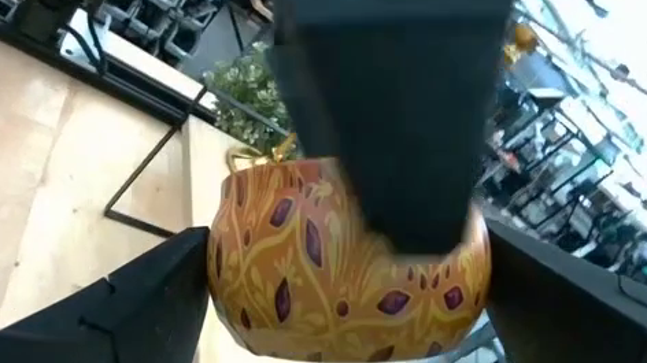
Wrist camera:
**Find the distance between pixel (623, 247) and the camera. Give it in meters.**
4.175 meters

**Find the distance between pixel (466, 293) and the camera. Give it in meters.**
0.083 meters

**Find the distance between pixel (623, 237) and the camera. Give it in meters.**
4.192 meters

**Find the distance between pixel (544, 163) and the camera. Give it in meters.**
4.743 meters

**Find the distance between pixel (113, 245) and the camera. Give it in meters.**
0.422 meters

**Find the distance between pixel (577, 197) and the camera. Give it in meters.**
4.502 meters

